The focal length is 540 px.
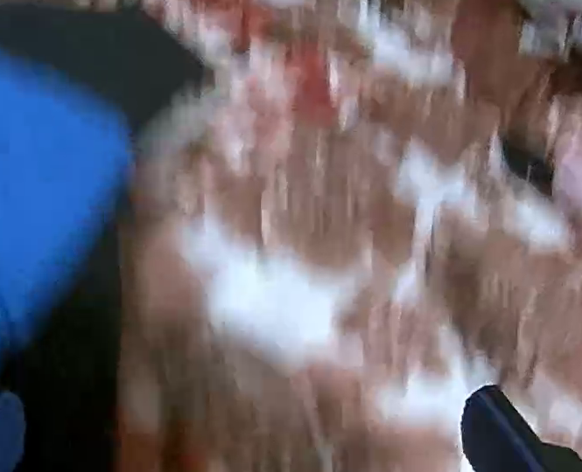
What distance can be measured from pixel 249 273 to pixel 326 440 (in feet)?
0.384

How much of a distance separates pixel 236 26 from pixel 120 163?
43.3 centimetres

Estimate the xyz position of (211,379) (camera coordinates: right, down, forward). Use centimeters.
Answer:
(-3.9, 7.2, 26.2)

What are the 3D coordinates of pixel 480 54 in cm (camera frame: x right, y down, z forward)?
(26.8, -25.3, 69.1)

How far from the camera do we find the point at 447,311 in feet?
1.200

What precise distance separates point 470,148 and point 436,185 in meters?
0.107

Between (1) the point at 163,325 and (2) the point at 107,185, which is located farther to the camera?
(1) the point at 163,325

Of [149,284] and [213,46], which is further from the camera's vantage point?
[213,46]

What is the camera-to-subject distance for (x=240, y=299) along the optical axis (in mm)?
311

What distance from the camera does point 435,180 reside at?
1.587 feet

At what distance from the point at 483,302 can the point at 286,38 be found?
0.379 m

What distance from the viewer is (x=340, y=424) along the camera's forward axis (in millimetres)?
268

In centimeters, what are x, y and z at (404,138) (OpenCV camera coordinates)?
(11.3, -9.6, 51.9)

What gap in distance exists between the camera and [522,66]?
0.699 metres

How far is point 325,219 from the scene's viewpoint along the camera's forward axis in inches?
15.40

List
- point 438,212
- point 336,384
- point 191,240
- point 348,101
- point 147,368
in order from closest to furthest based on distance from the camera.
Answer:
point 147,368, point 336,384, point 191,240, point 438,212, point 348,101

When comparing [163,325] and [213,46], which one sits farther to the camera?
[213,46]

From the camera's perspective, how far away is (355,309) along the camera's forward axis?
335mm

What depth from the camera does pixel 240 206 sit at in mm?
373

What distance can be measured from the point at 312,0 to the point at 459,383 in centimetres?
54.5

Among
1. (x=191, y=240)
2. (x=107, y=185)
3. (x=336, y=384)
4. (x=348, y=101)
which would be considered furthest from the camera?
(x=348, y=101)

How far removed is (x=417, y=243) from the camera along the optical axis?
1.340ft

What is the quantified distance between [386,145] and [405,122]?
5.8 centimetres
